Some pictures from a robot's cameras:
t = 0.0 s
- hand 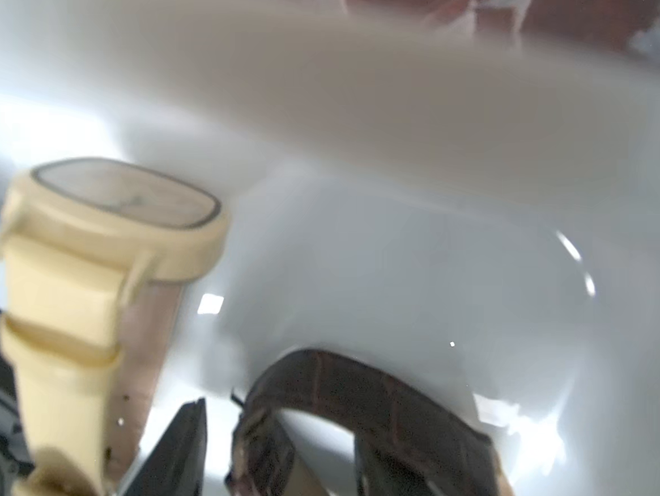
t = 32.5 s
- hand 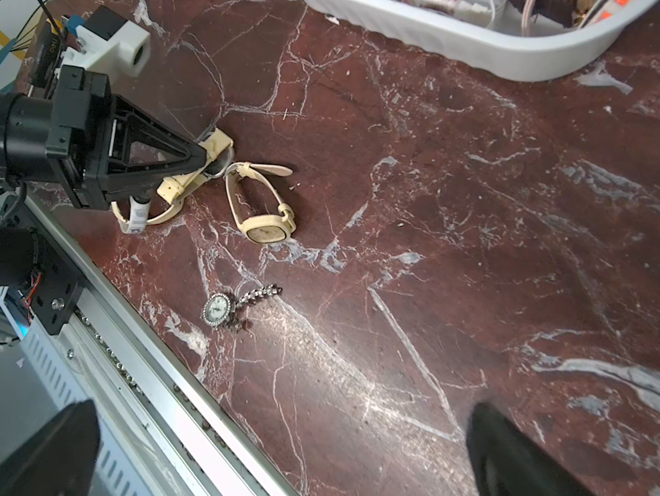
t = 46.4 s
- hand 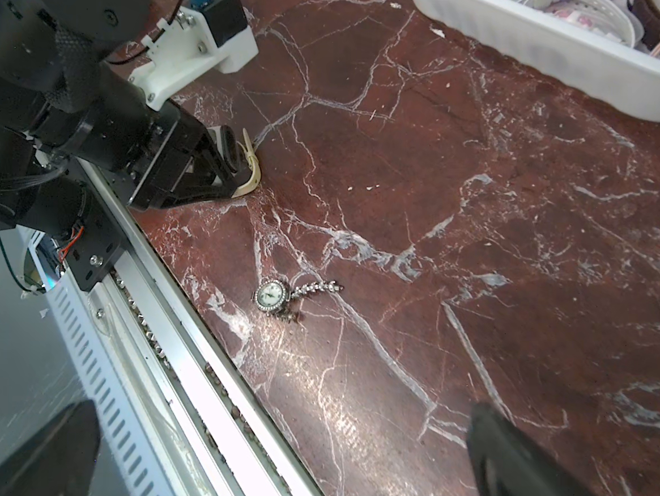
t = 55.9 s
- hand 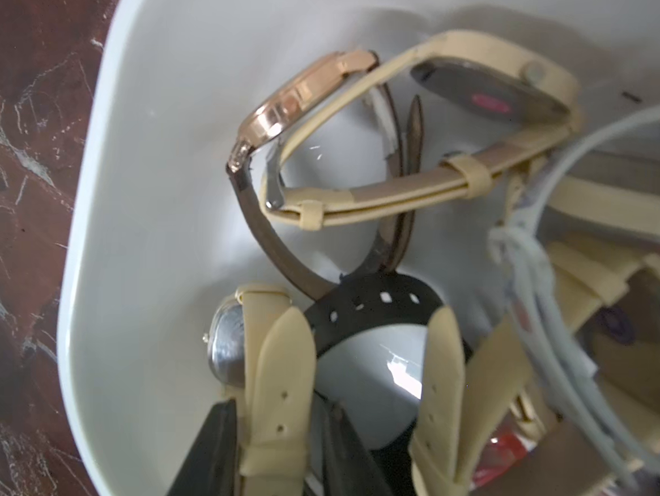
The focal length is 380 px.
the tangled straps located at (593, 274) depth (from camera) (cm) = 7.9
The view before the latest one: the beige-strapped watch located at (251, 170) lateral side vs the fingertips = left
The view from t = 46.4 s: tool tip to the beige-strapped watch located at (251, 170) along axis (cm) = 25.5
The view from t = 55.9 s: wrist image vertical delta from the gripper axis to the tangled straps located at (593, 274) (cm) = 4.0 up
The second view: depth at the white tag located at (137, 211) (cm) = 34.2
